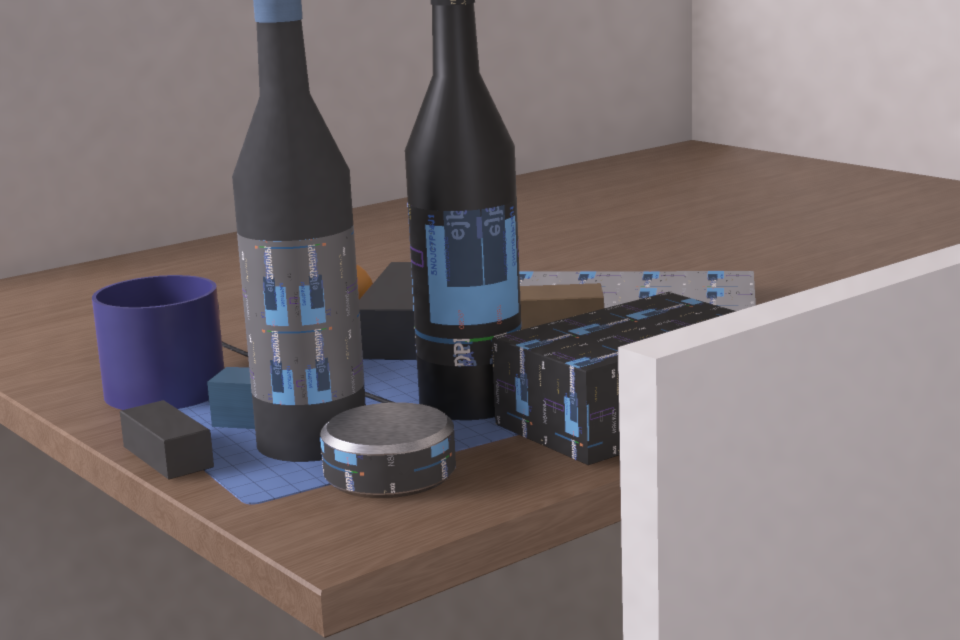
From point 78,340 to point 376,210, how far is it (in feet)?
1.69

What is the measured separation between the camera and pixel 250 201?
960 mm

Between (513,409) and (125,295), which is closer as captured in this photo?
(513,409)

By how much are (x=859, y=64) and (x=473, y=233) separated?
96.2cm

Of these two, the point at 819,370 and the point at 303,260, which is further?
the point at 303,260

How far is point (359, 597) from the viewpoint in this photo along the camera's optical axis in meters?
0.84

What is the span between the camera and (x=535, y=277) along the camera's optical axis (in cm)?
134.6

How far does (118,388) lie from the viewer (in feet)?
3.65

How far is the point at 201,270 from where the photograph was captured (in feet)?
4.94

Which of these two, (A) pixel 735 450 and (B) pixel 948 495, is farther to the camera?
(B) pixel 948 495

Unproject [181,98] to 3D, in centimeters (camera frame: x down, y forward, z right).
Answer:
(-23.2, 159.0, -31.2)

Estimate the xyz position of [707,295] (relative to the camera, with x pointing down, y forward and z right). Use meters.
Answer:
(-0.020, 1.268, 0.190)

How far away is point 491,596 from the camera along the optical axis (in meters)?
2.02

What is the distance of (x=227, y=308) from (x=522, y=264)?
29.2cm

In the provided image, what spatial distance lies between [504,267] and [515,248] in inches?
0.72

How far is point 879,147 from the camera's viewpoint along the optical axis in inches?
72.26

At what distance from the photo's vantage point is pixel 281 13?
3.090ft

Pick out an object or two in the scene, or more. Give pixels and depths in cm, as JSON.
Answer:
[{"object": "can", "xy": [388, 450], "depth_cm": 92.8}, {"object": "mug", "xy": [158, 340], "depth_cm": 109.5}]
